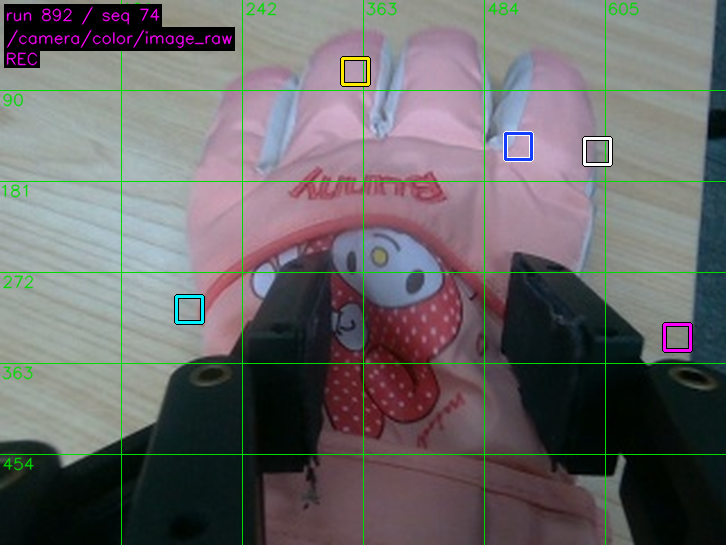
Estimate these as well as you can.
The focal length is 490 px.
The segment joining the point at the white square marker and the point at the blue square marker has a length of 7.6 centimeters.
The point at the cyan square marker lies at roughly 13.7 centimeters from the camera.
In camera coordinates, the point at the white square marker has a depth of 17.3 centimeters.
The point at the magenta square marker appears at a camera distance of 14.6 centimeters.
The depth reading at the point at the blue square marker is 11.5 centimeters.
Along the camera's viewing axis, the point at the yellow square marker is 13.3 centimeters out.
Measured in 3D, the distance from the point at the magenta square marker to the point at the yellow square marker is 12.2 centimeters.
